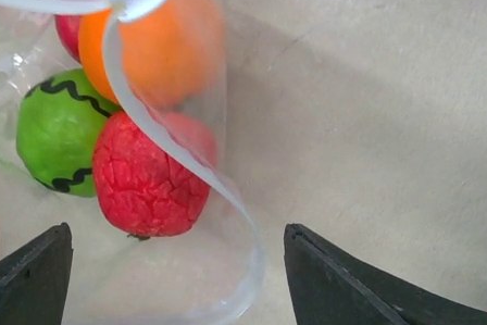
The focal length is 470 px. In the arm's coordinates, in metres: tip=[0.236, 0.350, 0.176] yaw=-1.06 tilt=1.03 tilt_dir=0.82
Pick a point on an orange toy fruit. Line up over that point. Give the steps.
Orange toy fruit: pixel (173, 41)
Going straight down, the gripper lands at: (295, 233)
Gap right in the picture: about -0.026 m
Gap up in the picture: about 0.088 m
Picture right, in the arm's axes = (cos(yaw), sin(yaw)) = (cos(-1.06), sin(-1.06)) = (0.489, -0.872)
Picture up, in the arm's axes = (-sin(yaw), cos(yaw)) = (0.872, 0.489)
Move = gap right * picture right + gap up * picture up = -0.026 * (0.489, -0.872) + 0.088 * (0.872, 0.489) = (0.064, 0.066) m
New position = tip + move = (0.236, 0.350) + (0.064, 0.066) = (0.300, 0.416) m
Length of the move = sqrt(0.064^2 + 0.066^2) = 0.092 m
Lined up already (within 0.02 m)? 0.092 >= 0.02, so no
